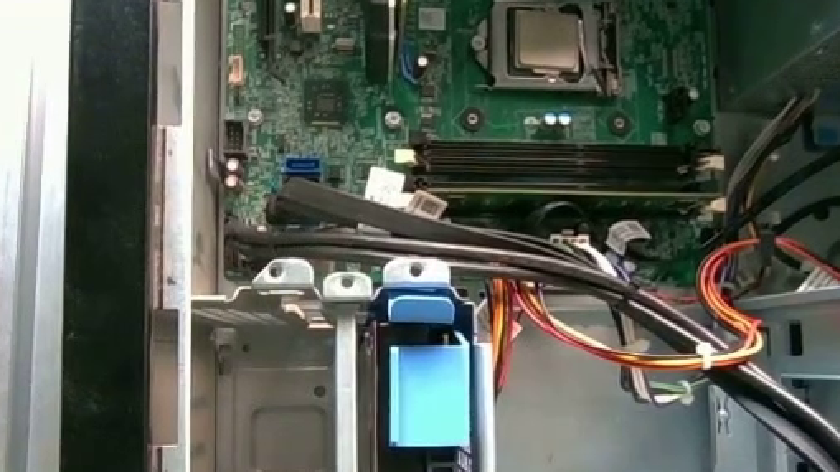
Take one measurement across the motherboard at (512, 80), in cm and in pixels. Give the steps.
Physical span ≈ 24.4 cm
Opposite edges: (226, 80), (712, 80)
Span in pixels = 712 - 226 = 486 px
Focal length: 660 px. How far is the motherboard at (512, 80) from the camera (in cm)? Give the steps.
Depth = focal length × physical span / span in pixels = 660 × 24.4 / 486 = 33.1 cm
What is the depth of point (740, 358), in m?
0.235
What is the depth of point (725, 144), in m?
0.341
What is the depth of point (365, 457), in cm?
17.3
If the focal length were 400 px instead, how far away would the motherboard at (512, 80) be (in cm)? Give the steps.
Depth = focal length × physical span / span in pixels = 400 × 24.4 / 486 = 20.1 cm
